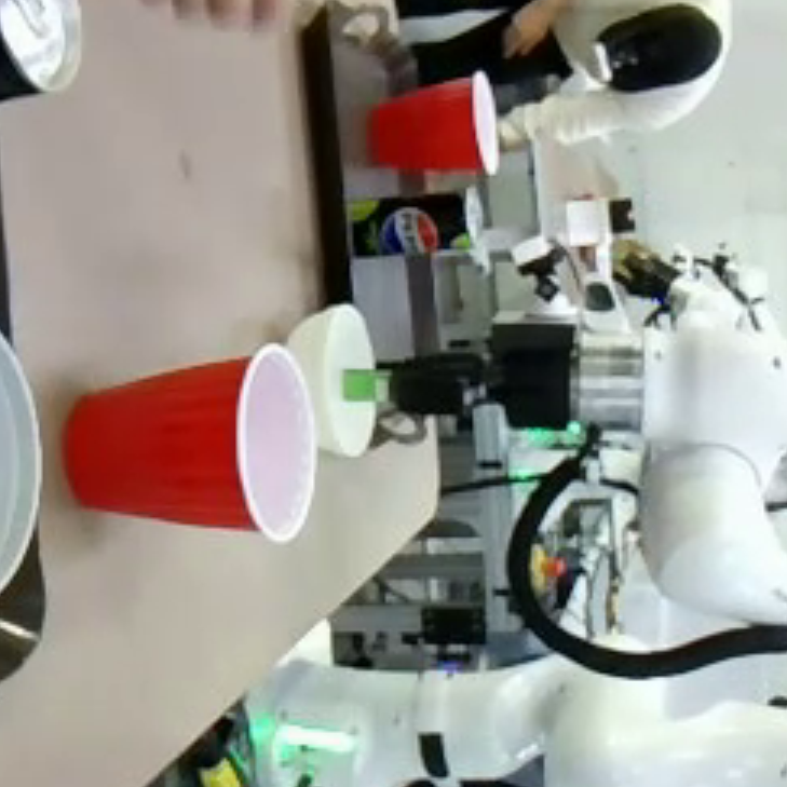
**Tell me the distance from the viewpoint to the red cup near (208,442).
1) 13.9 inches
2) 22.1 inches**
2

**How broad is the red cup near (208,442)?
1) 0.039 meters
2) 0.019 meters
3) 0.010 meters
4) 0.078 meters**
4

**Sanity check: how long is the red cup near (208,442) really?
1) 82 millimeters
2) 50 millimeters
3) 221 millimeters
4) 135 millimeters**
4

